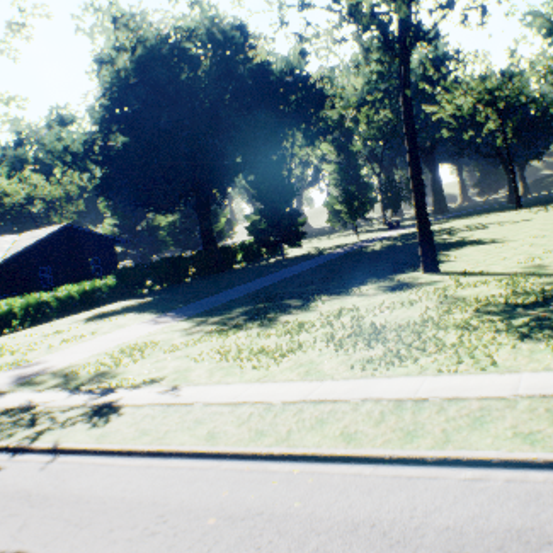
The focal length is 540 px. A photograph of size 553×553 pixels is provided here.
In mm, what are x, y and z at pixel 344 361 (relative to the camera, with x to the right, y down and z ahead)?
(1719, 2040, 13389)

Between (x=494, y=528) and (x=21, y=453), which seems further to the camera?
(x=21, y=453)

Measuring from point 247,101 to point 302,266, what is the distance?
55.3 feet

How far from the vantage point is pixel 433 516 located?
6318mm

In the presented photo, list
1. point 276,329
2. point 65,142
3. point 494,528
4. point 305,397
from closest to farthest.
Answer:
1. point 494,528
2. point 305,397
3. point 276,329
4. point 65,142

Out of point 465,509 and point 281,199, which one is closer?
point 465,509

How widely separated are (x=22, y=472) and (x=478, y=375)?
8.62 m

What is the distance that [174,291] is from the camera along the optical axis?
4134 centimetres

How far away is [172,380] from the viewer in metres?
15.1

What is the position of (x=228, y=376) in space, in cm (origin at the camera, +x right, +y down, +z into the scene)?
(-114, 250, 1422)

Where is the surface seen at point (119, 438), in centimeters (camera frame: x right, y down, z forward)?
(-295, 306, 1101)

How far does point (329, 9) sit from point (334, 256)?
2278 cm

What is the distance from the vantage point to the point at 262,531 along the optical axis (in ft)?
22.4

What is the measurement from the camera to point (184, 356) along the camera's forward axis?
17792 mm

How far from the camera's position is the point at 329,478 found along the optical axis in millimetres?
7766

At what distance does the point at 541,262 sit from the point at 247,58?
33595 millimetres

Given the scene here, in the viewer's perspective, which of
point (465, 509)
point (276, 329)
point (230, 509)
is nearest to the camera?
point (465, 509)

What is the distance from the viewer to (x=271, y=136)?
53.3 meters

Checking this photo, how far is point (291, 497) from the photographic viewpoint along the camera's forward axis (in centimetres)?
749

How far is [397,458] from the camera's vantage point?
7751 millimetres

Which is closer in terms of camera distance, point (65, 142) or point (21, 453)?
point (21, 453)

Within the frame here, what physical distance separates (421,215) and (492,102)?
4045 centimetres

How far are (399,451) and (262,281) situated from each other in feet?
93.8
